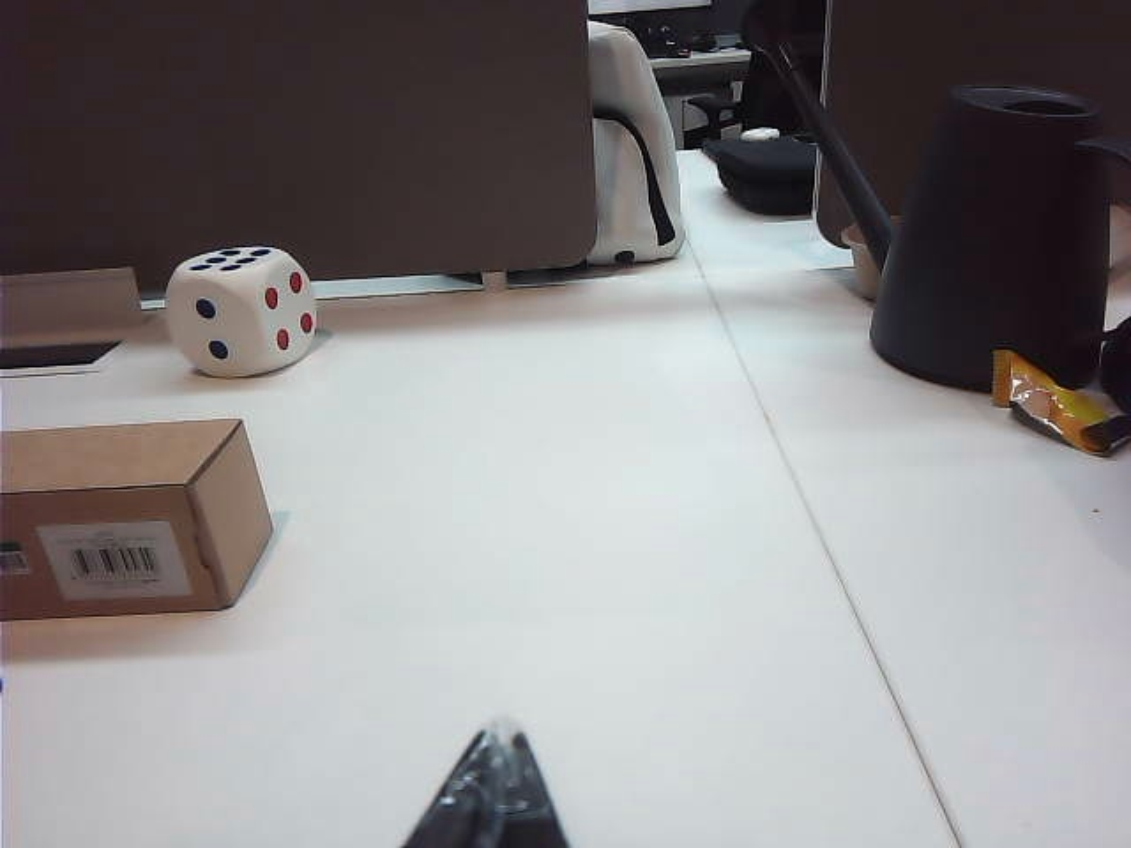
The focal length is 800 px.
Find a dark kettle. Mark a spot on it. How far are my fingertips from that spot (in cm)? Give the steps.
Where the fingertips would meet: at (500, 734), depth ≈ 9.6 cm
Dark kettle: at (1017, 230), depth ≈ 47.7 cm
Forward = object depth - fingertip depth = 47.7 - 9.6 = 38.1 cm
Right of the fingertips ≈ 27.0 cm
Down from the fingertips ≈ -15.0 cm
Distance = √(forward² + right² + down²) = √(38.1² + 27.0² + (-15.0)²) = 49.0 cm
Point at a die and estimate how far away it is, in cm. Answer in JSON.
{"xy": [242, 311], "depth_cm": 58.2}
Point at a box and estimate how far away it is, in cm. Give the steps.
Pixel: (122, 516)
Edge pixels: (129, 425), (139, 614)
Size in the image = √((139 - 129)² + (614 - 425)²) = 189 px
True size ≈ 8.9 cm
Distance = focal length × true size / size in the image = 800 × 8.9 / 189 = 37.7 cm
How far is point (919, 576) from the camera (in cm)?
35.6
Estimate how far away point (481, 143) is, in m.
0.688
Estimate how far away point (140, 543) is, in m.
0.352
